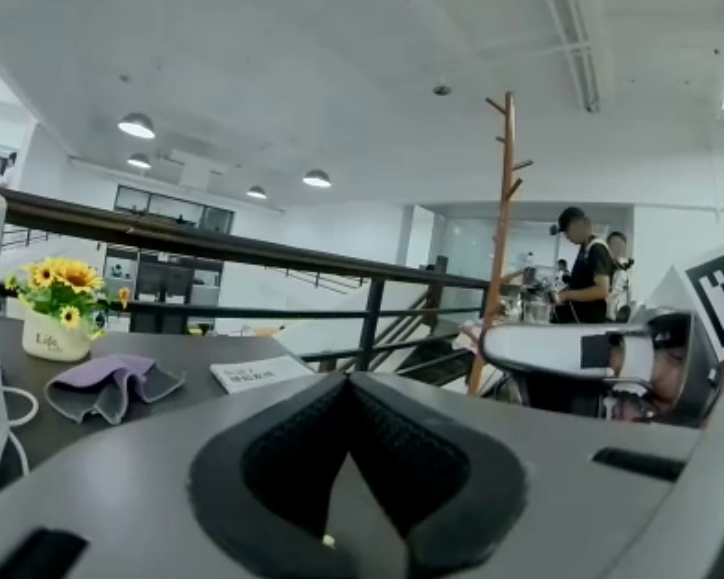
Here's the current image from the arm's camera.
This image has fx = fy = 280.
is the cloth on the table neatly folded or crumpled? it's crumpled and lying loosely on the table.
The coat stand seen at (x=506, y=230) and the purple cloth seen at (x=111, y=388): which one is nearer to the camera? The purple cloth.
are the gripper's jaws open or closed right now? closed, tips touching
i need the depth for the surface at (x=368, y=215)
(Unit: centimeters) Approx. 511 cm.
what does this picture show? a wrist camera view of a black gripper in front of a dark table with a pot of sunflowers, a cloth and a book, with a railing, a wooden coat stand and a couple of people in a bright white room behind.
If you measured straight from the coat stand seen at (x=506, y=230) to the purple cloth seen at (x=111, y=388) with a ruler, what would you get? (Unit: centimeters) Approx. 103 cm.
